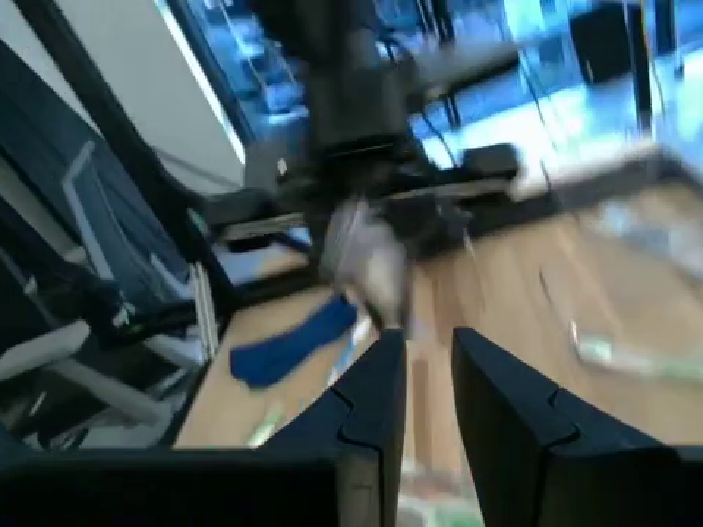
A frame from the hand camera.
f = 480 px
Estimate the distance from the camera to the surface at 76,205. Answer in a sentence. The distance from the camera to the surface at 76,205 is 1.2 m.
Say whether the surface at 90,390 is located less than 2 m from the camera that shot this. Yep.
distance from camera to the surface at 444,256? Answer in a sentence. The distance between the lens and the surface at 444,256 is 0.7 m.
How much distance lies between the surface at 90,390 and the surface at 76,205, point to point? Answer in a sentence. The Euclidean distance from the surface at 90,390 to the surface at 76,205 measures 0.5 m.
